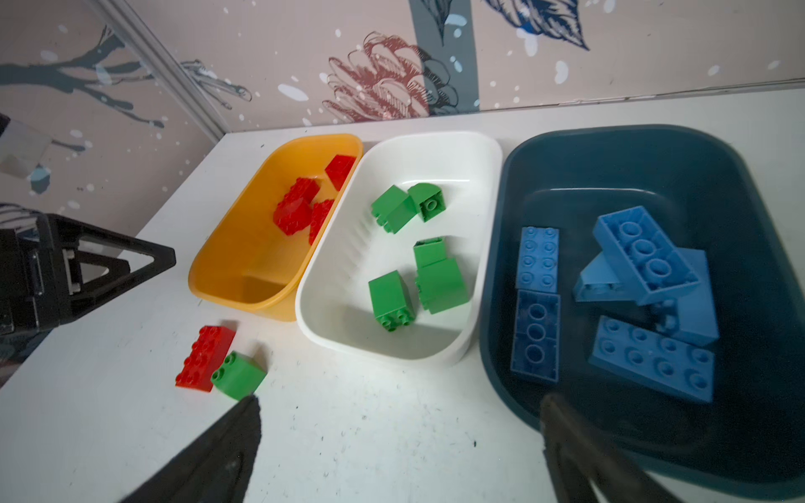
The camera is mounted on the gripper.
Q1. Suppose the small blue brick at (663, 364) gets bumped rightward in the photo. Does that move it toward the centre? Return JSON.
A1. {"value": "no"}

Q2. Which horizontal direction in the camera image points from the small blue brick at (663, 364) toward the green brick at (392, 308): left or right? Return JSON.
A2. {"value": "left"}

